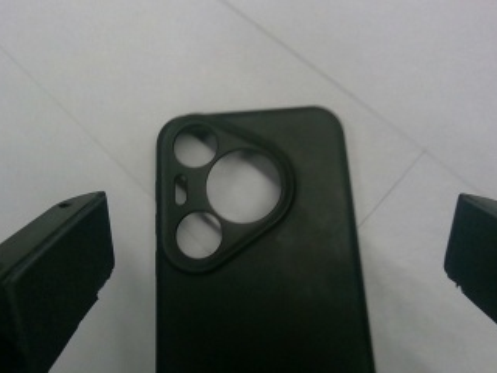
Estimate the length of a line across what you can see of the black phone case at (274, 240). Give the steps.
Actual size ≈ 7.8 cm
Edges: (157, 240), (356, 240)
Size in the image = 356 − 157 = 199 px
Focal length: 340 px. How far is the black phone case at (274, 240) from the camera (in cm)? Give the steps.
Depth = focal length × actual size ÷ size in the image = 340 × 7.8 ÷ 199 = 13.3 cm
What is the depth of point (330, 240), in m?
0.130
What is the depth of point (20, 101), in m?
0.162
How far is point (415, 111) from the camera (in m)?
0.148
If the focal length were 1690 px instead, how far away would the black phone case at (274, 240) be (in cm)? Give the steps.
Depth = focal length × actual size ÷ size in the image = 1690 × 7.8 ÷ 199 = 66.2 cm
